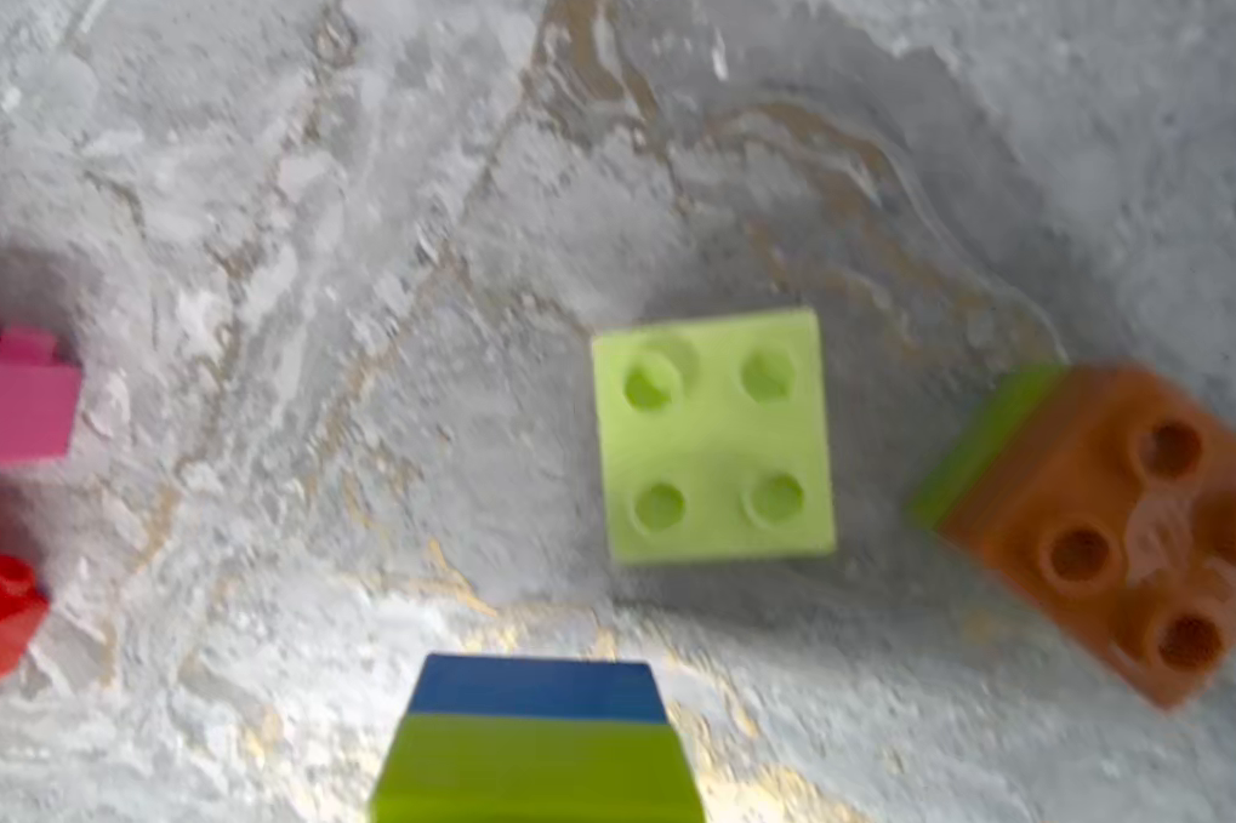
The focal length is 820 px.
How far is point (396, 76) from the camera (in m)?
0.160
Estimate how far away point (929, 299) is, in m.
0.146
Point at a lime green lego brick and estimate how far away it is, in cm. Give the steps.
Location: (715, 455)
Endpoints: (600, 449), (826, 430)
Size in the image = √((826 − 600)² + (449 − 430)²) = 227 px
Real size ≈ 3.1 cm
Depth = focal length × real size ÷ size in the image = 820 × 3.1 ÷ 227 = 11.2 cm
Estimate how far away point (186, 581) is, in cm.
17.3
